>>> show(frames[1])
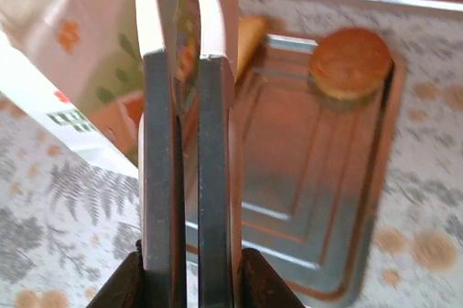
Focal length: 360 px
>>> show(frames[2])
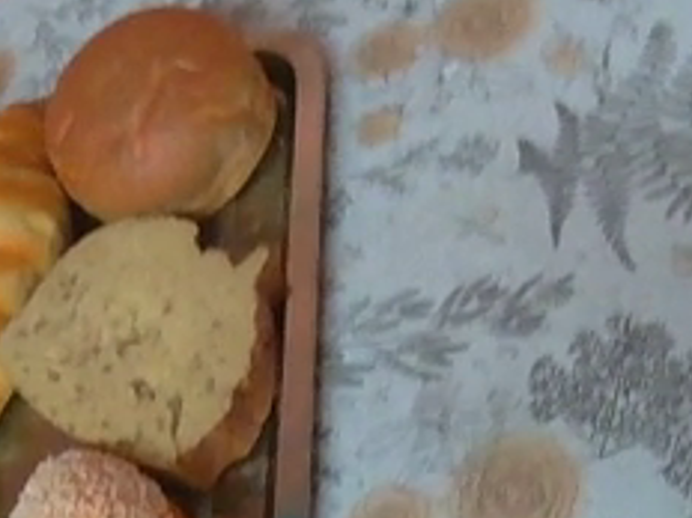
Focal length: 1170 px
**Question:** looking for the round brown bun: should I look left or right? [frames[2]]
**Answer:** left

